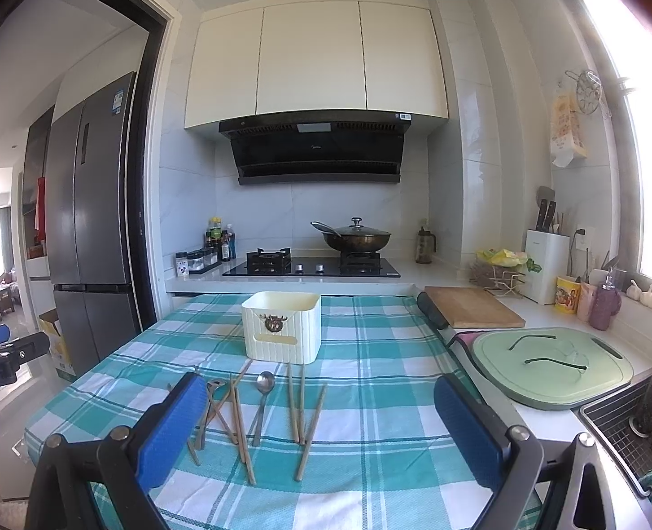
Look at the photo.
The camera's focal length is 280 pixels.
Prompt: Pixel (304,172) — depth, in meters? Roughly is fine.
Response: 1.42

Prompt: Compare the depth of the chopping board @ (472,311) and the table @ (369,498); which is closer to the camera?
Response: table

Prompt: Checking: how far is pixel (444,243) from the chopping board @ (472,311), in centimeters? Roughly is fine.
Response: 69

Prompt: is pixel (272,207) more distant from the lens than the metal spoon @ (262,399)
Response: Yes.

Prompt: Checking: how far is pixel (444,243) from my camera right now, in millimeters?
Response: 1254

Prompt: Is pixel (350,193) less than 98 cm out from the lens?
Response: No.

